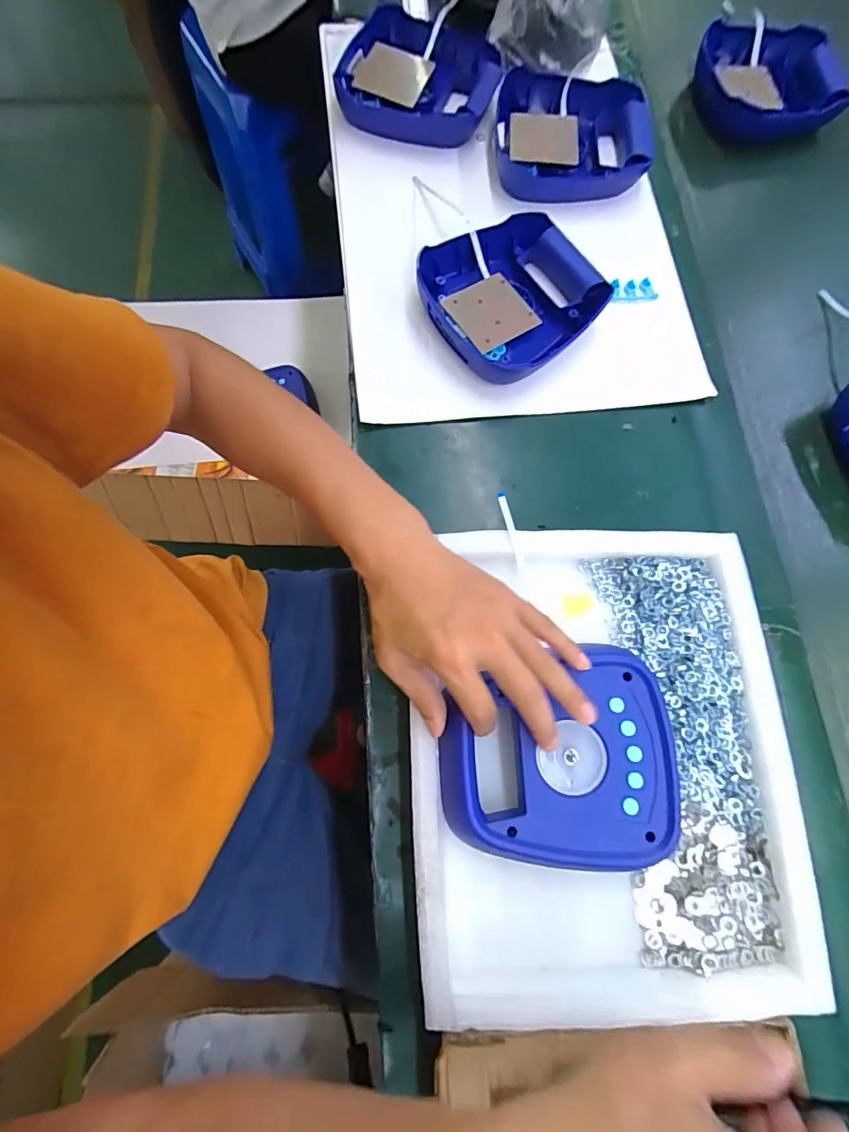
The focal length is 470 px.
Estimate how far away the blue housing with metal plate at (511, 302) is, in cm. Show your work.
Opposite edges: (425, 246), (539, 369)
Real size ≈ 17.8 cm
Size in pixels = √((539 - 425)² + (369 - 246)²) = 168 px
Depth = focal length × real size / size in pixels = 470 × 17.8 / 168 = 49.8 cm
